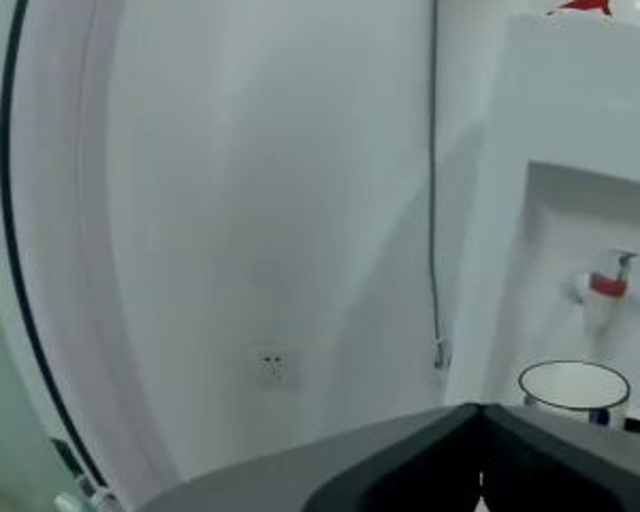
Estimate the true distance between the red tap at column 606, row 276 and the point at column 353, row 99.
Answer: 39.5 centimetres.
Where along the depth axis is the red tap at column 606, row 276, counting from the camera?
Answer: 14.1 centimetres.
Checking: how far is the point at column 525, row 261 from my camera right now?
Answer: 19.6 centimetres.
